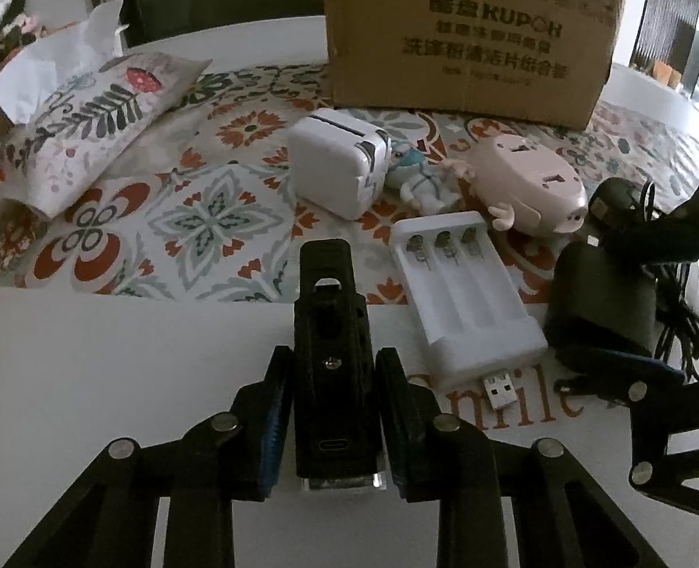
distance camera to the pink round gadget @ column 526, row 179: 14.0 centimeters
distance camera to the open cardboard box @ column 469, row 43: 18.3 centimeters
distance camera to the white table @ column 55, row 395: 11.5 centimeters
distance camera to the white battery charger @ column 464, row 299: 13.9 centimeters
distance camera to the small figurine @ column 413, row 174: 16.7 centimeters
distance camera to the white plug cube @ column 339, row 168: 14.6 centimeters
